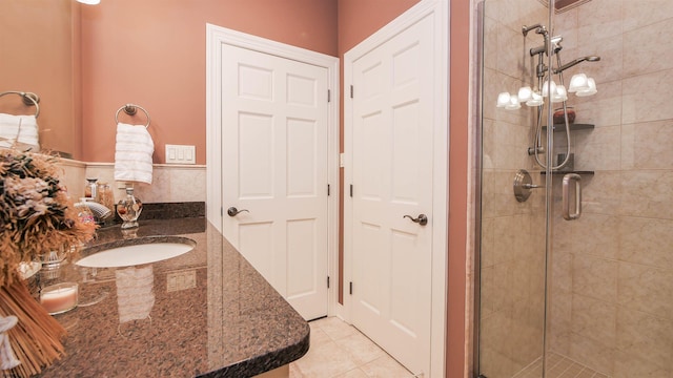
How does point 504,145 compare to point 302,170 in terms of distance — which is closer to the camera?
point 504,145

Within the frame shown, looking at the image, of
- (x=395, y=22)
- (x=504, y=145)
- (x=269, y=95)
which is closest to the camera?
(x=504, y=145)

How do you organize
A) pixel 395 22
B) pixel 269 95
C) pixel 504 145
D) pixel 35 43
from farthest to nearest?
pixel 269 95
pixel 395 22
pixel 504 145
pixel 35 43

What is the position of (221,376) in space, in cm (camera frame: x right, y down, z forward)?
(-15, 24, 38)

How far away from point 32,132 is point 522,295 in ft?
7.41

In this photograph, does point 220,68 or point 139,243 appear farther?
point 220,68

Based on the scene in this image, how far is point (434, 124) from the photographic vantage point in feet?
5.12

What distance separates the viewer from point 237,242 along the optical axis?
2.04m

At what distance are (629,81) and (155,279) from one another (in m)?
2.35

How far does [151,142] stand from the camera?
5.58ft

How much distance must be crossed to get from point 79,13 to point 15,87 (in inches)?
36.3

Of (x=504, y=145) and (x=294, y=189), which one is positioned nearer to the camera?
(x=504, y=145)

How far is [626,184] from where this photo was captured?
163 centimetres

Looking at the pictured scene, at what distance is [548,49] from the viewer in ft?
5.12

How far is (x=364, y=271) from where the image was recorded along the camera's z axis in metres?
2.12

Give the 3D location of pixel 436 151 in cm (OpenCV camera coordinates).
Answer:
(53, -20, 155)

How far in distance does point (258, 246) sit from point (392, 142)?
3.90 feet

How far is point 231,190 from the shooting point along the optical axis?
6.57ft

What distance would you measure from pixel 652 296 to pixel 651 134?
0.85 meters

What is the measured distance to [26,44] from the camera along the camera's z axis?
1054mm

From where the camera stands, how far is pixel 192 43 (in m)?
1.88

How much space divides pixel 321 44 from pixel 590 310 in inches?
100

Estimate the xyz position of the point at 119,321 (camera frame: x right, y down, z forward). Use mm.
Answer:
(-364, 223, 491)
